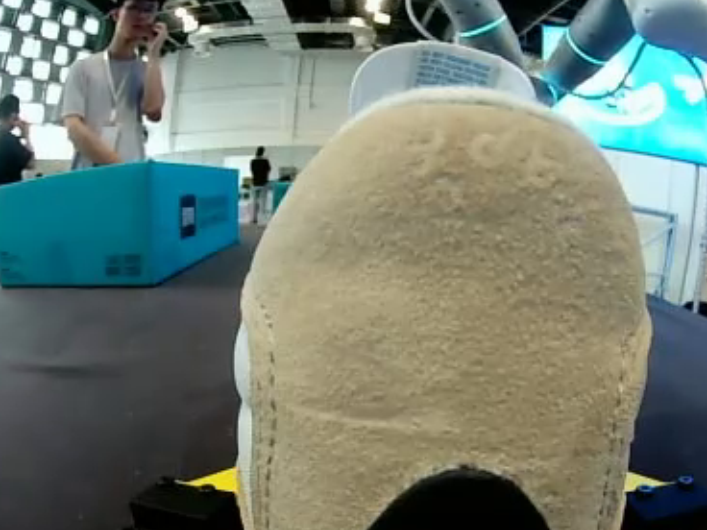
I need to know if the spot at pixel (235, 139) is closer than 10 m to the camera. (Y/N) Y
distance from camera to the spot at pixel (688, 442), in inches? 5.4
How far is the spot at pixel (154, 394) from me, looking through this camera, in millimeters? 200
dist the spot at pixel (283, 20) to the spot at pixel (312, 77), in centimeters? 134.4
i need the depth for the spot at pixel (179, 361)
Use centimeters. 24.2
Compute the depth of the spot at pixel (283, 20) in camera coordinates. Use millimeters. 5356
